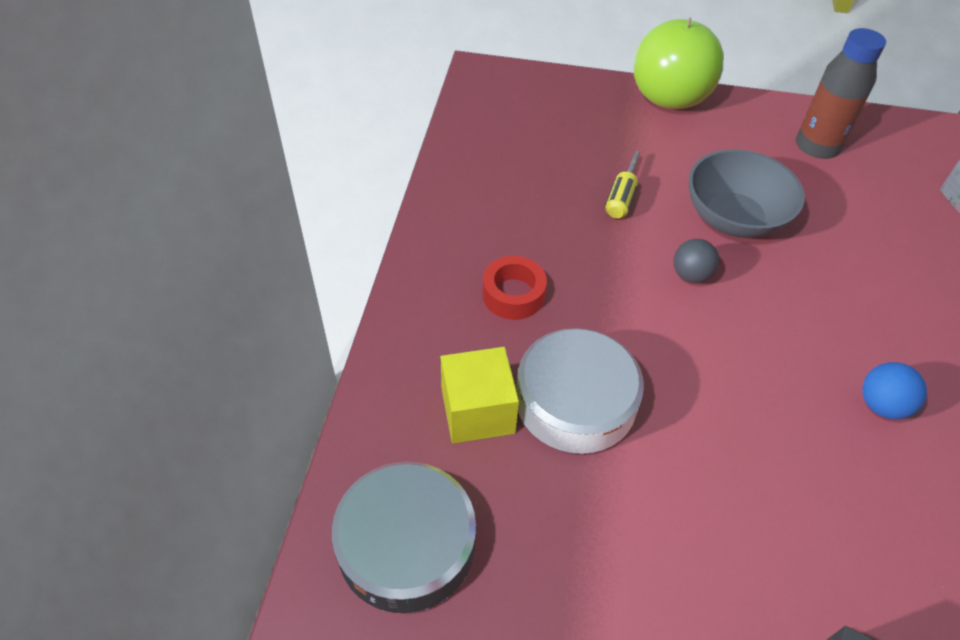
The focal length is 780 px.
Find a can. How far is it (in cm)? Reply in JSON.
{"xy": [404, 537], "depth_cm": 45.5}
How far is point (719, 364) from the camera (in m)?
0.577
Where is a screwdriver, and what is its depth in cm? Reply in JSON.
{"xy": [622, 192], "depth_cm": 65.7}
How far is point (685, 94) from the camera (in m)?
0.715
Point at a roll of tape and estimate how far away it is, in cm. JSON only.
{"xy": [514, 272], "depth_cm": 61.5}
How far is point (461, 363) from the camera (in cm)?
52.0
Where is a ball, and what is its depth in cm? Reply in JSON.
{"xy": [894, 390], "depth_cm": 52.4}
